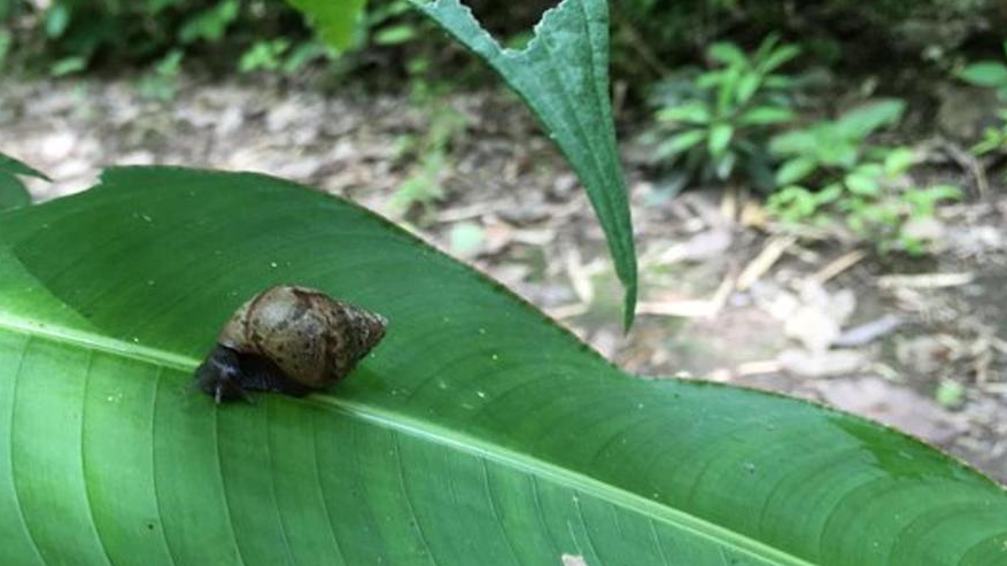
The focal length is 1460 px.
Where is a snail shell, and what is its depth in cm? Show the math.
Location: (288, 344)
Endpoints: (194, 372), (384, 317)
Span in the image = √((384 − 194)² + (372 − 317)²) = 198 px
Real span ≈ 4.5 cm
Distance = focal length × real span ÷ span in the image = 1460 × 4.5 ÷ 198 = 33.2 cm
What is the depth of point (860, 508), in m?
0.321
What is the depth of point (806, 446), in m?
0.329
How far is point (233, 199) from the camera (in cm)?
35.7
